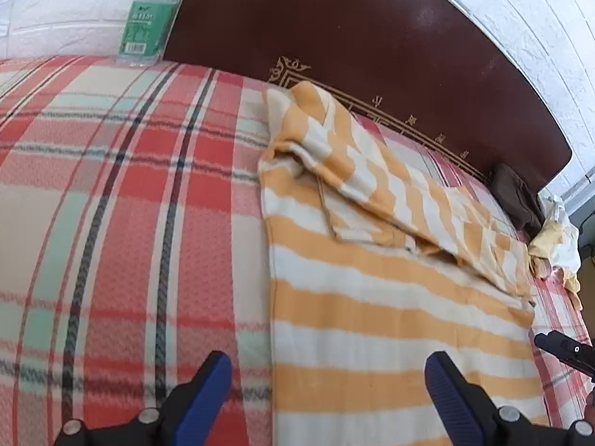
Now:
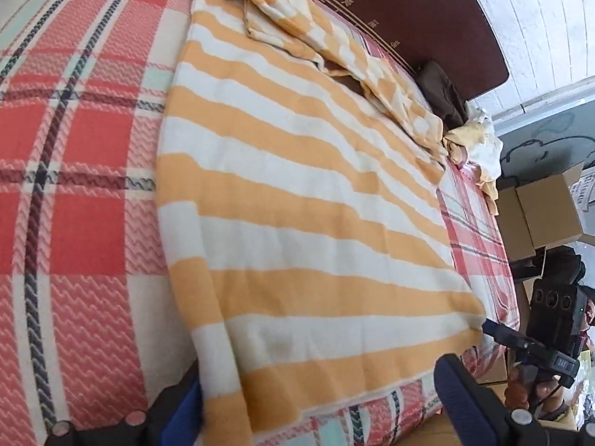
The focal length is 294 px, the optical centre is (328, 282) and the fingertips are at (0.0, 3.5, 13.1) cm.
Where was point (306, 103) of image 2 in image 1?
[407, 321]
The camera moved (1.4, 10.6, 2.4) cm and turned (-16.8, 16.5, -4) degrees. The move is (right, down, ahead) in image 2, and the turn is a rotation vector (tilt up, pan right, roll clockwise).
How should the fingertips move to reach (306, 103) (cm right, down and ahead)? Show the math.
Same point in image 1: (407, 321)
Lens distortion: too large to triangulate
Depth ≈ 20.0 cm
Right of the camera ≈ -1.8 cm
Down from the camera ≈ -14.0 cm
Offset = (right, down, depth) − fingertips = (-1.8, -14.0, 20.0) − (0.0, 3.5, 13.1) = (-1.8, -17.5, 6.9) cm
Would closing now pinch that exact spot? no
